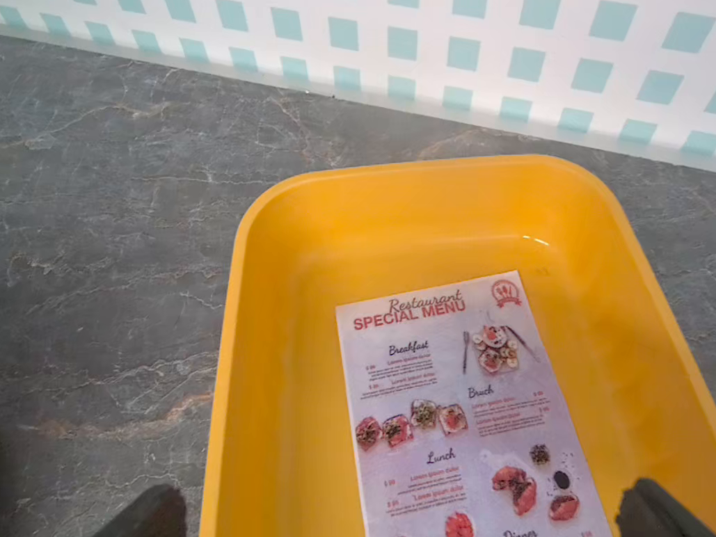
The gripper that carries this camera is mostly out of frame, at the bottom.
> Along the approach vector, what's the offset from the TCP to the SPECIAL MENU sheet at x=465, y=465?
14.2 cm.
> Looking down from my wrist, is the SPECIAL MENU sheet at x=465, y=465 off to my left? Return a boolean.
False
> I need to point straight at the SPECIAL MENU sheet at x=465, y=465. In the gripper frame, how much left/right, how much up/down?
3.9 cm to the right / 14.9 cm down.
